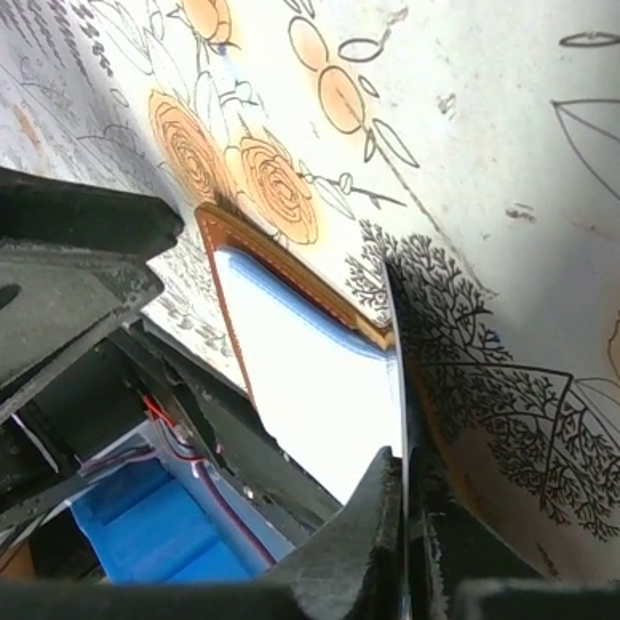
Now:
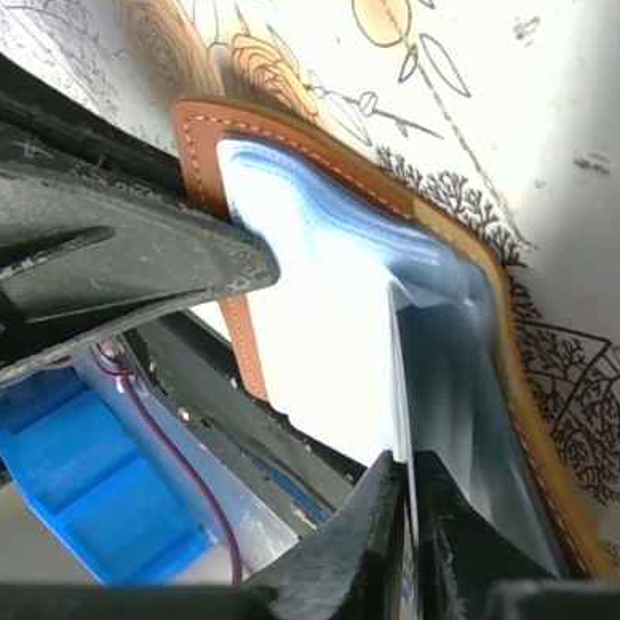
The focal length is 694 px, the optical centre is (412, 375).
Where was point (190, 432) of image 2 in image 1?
[257, 510]
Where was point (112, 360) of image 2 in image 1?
[186, 446]
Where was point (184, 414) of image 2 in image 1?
[249, 493]
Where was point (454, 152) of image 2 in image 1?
[417, 217]
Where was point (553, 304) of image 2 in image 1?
[519, 345]
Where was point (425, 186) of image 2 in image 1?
[401, 249]
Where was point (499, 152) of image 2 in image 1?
[450, 212]
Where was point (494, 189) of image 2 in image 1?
[452, 245]
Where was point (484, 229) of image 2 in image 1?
[453, 282]
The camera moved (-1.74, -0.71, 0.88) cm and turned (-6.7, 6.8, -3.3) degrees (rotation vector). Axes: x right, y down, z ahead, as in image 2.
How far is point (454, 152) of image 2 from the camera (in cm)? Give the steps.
Same point in image 1: (417, 217)
Lens distortion: small
With the camera's turn undone = (417, 217) rotated by (6.7, -6.8, 3.3) degrees = (345, 126)
Parallax in x = 345 - 454 = -109 px
Pixels from centre = 345 - 412 = -67 px
Depth = (focal length * move right - pixels from centre * move ahead) / parallax = (694 * (-1.74) - (-67) * 0.88) / (-109) = (-1207.56 - (-58.96)) / (-109) = -1148.6 / (-109) = 10.5 cm
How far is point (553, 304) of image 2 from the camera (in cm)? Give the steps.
Same point in image 1: (519, 345)
Lens distortion: small
With the camera's turn undone = (519, 345) rotated by (6.7, -6.8, 3.3) degrees = (440, 268)
Parallax in x = 440 - 553 = -113 px
Pixels from centre = 440 - 412 = 28 px
Depth = (focal length * move right - pixels from centre * move ahead) / parallax = (694 * (-1.74) - 28 * 0.88) / (-113) = (-1207.56 - 24.64) / (-113) = -1232.2 / (-113) = 10.9 cm
